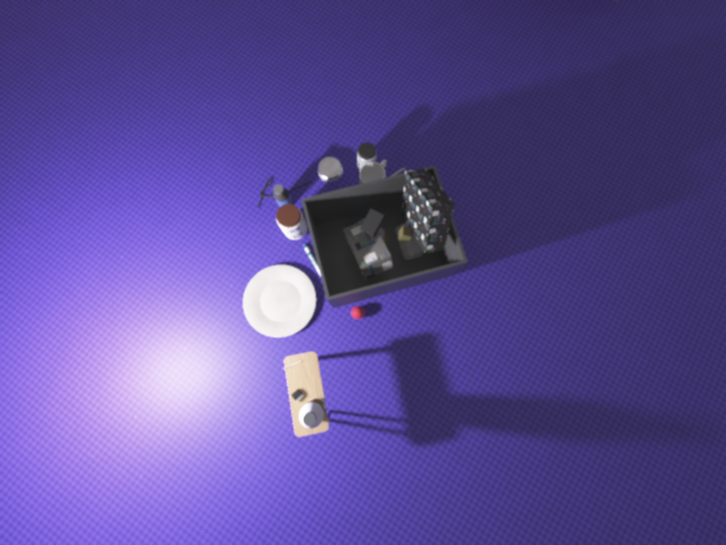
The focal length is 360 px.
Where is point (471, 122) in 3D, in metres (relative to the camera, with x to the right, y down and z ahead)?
(0.397, -0.551, 1.324)

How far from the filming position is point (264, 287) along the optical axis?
119.5 centimetres

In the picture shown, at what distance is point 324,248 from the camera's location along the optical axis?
1.225 metres

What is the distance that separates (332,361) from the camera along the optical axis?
3.788ft

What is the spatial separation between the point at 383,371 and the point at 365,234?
439mm

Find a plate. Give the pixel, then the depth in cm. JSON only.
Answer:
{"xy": [279, 301], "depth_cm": 118.7}

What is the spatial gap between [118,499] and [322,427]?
0.687 metres

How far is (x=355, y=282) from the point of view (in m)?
1.202

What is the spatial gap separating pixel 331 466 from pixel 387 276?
2.002ft

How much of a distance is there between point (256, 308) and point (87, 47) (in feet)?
4.004

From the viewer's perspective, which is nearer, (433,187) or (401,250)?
(433,187)

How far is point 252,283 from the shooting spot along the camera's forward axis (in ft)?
3.886

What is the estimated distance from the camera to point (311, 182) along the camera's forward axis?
4.173 ft

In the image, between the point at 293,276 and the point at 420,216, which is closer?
the point at 420,216

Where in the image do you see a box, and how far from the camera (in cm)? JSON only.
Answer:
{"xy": [427, 210], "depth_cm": 93.5}

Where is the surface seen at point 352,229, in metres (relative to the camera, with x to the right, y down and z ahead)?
(-0.033, -0.131, 1.115)

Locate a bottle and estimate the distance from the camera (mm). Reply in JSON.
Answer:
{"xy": [313, 412], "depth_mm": 843}

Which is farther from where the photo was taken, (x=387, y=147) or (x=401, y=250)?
(x=387, y=147)

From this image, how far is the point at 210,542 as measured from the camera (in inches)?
41.45

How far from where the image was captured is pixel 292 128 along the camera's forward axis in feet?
4.314
